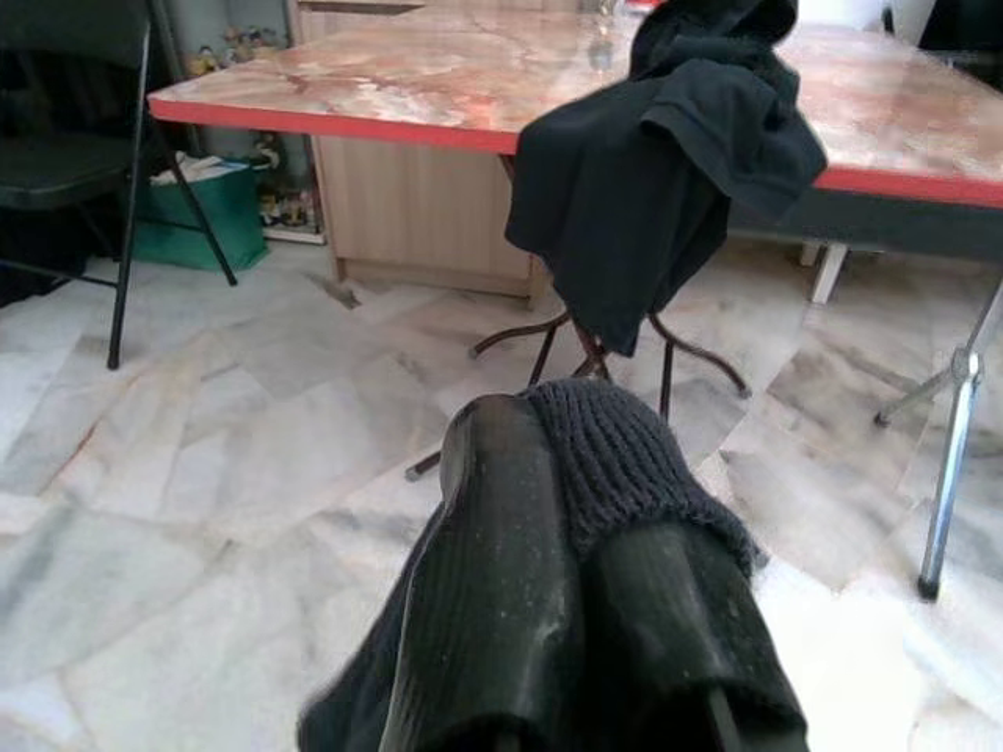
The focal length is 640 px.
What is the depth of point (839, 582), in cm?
101.0
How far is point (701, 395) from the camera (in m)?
1.39
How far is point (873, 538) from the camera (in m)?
1.08
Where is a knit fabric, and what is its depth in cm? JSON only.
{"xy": [624, 473], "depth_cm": 7.0}
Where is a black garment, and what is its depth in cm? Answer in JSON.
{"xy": [632, 173], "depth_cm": 47.9}
